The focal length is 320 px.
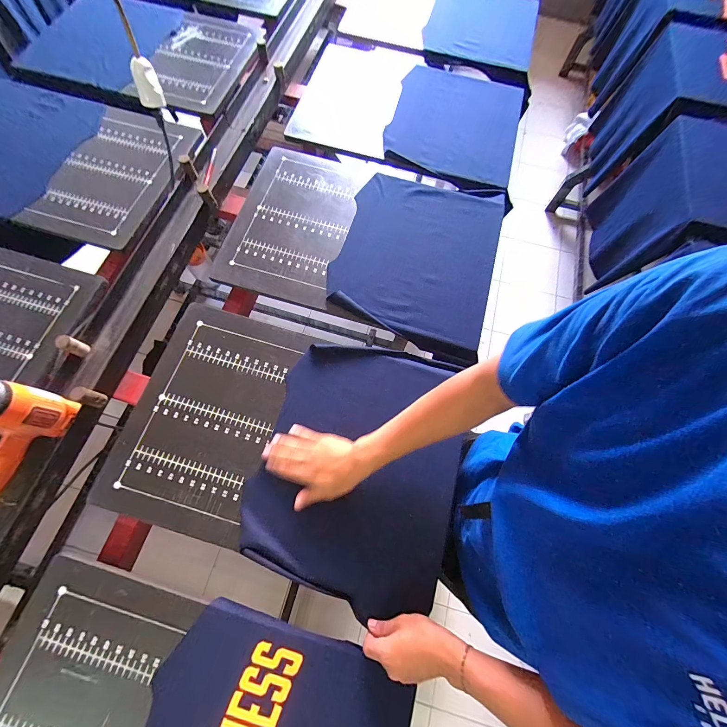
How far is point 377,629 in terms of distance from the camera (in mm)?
481

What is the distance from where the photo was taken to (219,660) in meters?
0.472

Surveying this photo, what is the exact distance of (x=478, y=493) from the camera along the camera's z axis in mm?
530

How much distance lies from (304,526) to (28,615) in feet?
1.414

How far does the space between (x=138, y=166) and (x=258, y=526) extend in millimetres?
921

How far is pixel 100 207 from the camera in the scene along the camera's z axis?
0.743 meters

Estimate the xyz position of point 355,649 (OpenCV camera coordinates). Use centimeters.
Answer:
(-1.2, 44.8, 49.5)

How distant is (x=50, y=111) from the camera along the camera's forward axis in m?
0.840

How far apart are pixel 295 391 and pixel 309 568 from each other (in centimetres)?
29.8

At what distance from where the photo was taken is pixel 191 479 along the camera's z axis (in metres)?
0.553

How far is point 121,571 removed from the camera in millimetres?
516

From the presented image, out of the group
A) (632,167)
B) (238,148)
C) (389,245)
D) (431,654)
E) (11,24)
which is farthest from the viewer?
(11,24)

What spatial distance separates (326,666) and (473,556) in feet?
0.911

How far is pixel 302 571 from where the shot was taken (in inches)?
20.15

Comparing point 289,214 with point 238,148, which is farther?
point 238,148

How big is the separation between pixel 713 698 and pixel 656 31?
6.601 ft

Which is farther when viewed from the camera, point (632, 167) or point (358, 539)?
point (632, 167)

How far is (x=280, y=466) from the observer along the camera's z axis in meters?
0.544

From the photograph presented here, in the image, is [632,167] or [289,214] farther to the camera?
[632,167]

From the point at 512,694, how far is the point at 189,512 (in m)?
0.515

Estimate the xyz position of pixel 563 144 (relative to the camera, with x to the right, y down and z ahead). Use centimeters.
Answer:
(130.6, -143.1, 206.5)

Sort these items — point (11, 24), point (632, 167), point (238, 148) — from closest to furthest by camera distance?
point (238, 148) < point (632, 167) < point (11, 24)

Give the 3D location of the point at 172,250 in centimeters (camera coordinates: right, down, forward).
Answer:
(-42.7, -25.2, 70.5)
